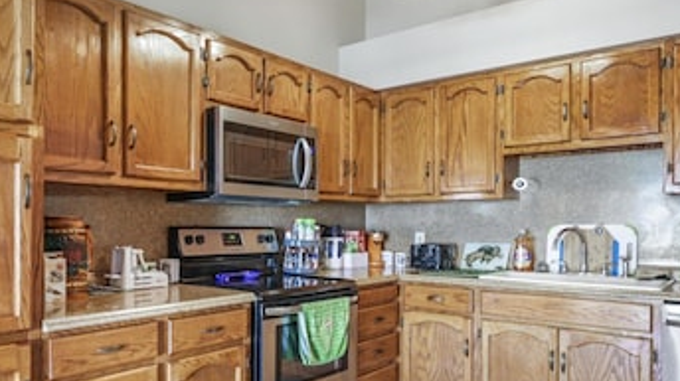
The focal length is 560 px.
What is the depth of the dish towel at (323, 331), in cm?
277.3
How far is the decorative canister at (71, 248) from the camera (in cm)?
241.8
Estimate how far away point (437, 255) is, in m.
3.84
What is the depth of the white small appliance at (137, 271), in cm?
264.3
